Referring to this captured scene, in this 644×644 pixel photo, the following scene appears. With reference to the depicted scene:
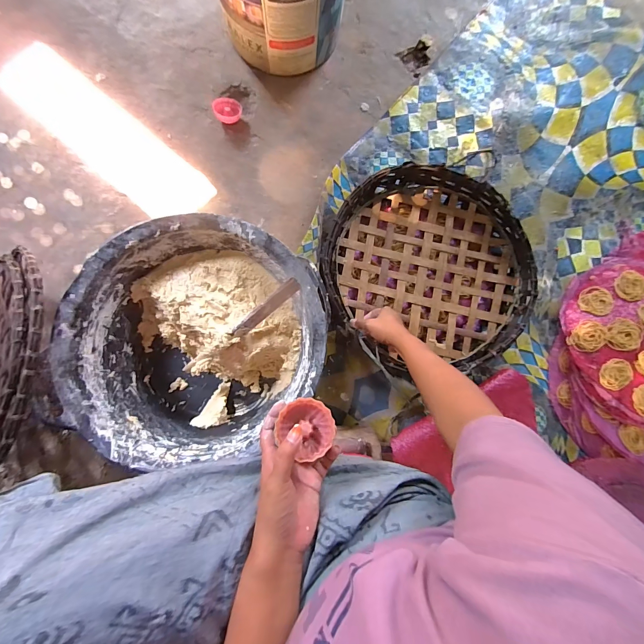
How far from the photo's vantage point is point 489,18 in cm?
81.2

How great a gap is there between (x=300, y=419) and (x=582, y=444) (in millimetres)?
717

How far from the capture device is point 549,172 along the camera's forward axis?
789mm

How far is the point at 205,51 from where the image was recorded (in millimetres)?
769

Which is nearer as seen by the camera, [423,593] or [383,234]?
[423,593]

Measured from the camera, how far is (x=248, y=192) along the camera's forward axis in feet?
2.397

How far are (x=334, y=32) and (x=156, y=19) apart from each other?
431 millimetres

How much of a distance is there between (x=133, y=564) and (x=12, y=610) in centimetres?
7.6

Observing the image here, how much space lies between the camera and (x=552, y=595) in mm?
133

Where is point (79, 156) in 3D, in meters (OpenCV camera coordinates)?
(-0.520, -0.355, 0.690)

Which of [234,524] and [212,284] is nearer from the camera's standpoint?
[234,524]

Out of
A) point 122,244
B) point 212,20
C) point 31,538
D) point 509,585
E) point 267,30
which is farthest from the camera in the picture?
point 212,20

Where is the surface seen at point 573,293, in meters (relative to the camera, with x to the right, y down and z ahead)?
(0.590, -0.067, 0.757)

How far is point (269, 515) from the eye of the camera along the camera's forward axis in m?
0.306

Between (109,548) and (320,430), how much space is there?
211 millimetres

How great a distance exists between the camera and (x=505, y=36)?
2.665 ft

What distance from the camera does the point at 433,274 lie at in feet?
2.357

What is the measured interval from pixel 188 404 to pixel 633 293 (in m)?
1.005

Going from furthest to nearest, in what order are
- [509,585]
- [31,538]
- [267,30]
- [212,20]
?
[212,20]
[267,30]
[31,538]
[509,585]

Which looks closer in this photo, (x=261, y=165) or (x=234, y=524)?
(x=234, y=524)

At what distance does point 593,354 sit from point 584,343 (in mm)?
30

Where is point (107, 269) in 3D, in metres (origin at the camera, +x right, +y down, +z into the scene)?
(-0.357, -0.087, 0.536)

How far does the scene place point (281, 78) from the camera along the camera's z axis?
76.4 centimetres
